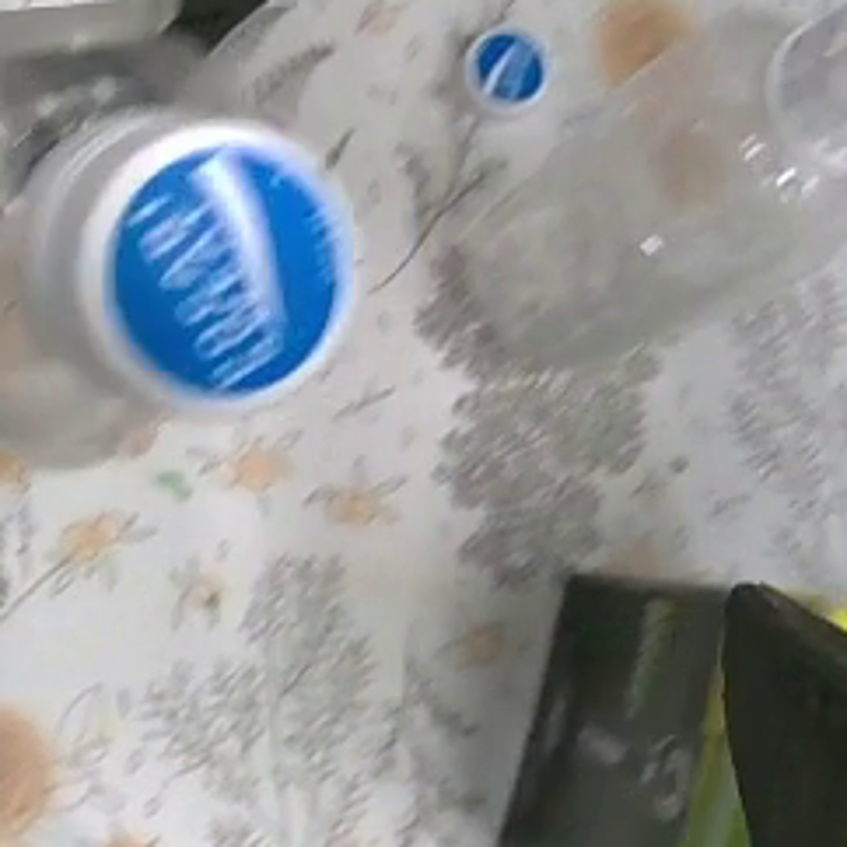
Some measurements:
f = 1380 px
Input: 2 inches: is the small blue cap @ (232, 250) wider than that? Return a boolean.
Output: False
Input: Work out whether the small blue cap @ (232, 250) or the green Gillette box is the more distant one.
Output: The green Gillette box
